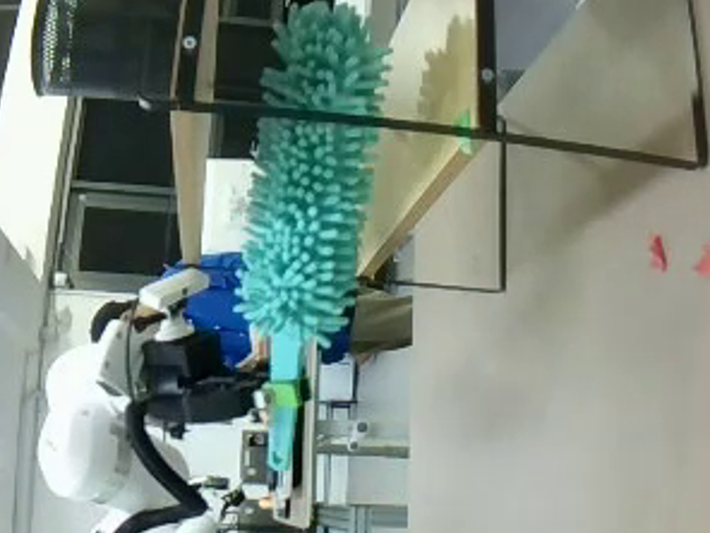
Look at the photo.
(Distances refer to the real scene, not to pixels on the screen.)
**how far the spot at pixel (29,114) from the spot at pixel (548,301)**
Around 4.86 m.

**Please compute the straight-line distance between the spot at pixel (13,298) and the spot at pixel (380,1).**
Around 3.47 m.

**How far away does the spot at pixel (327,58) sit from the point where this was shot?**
Around 0.68 m.

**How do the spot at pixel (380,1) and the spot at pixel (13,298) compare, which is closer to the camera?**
The spot at pixel (380,1).

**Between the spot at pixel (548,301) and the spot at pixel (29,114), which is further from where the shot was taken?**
The spot at pixel (29,114).

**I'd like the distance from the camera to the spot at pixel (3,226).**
Around 4.91 m.

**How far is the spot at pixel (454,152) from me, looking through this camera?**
Around 0.56 m.

